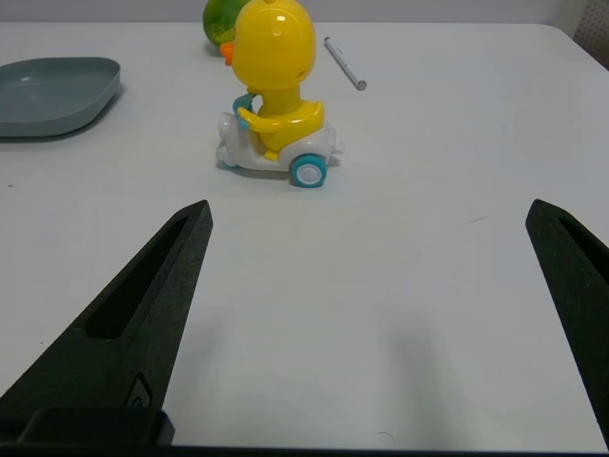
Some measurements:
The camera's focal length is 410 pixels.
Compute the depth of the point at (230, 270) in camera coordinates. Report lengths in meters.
0.247

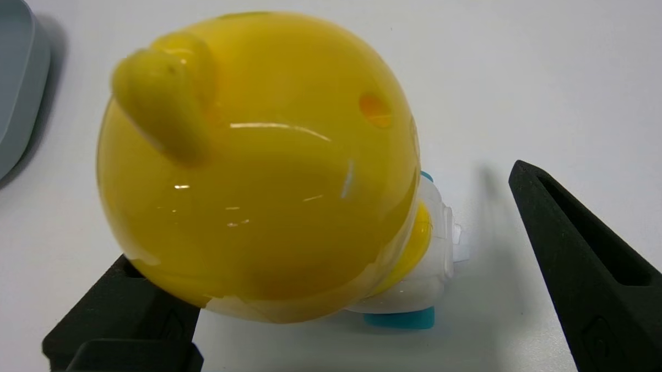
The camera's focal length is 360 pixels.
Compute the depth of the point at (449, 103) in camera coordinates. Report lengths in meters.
0.166

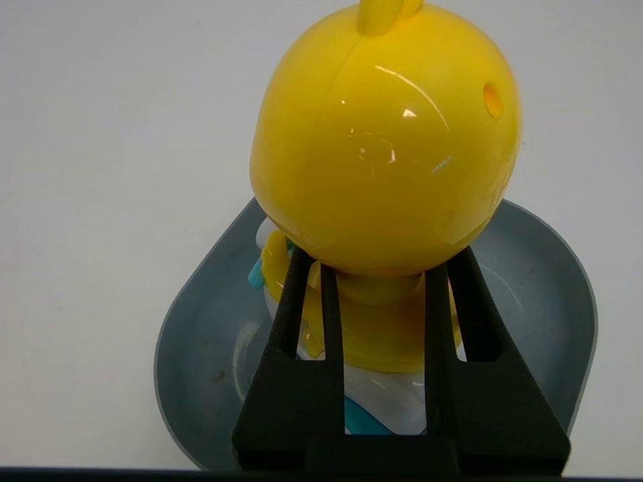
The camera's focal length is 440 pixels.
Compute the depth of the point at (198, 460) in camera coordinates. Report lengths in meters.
0.135

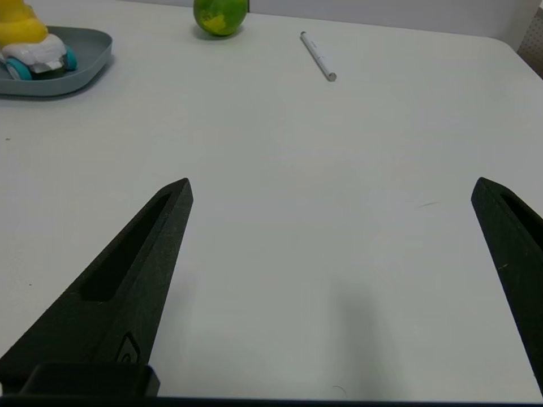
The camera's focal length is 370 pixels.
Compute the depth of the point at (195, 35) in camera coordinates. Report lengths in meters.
0.493

